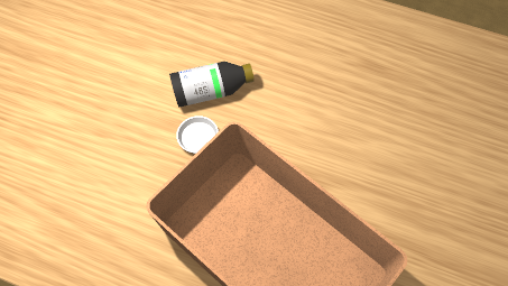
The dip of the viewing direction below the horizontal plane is 63 degrees.
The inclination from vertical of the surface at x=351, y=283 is 90 degrees.
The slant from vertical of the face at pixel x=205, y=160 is 0 degrees.
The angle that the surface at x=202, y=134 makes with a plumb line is 90 degrees.
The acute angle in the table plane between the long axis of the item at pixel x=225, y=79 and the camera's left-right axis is 15 degrees.
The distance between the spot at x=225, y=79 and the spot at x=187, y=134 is 10.6 centimeters.
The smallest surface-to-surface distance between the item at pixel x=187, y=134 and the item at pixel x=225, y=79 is 2.1 centimeters.
